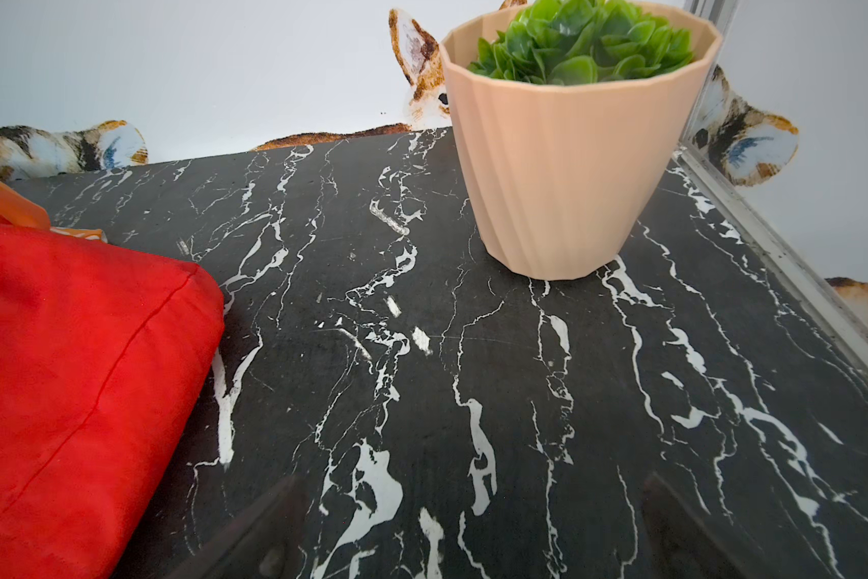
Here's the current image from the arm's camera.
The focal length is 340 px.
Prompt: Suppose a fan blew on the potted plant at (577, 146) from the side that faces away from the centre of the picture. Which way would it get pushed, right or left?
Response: Left.

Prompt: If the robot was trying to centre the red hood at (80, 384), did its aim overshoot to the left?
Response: No.

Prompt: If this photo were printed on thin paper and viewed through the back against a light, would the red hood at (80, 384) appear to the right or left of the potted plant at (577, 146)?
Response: Right.

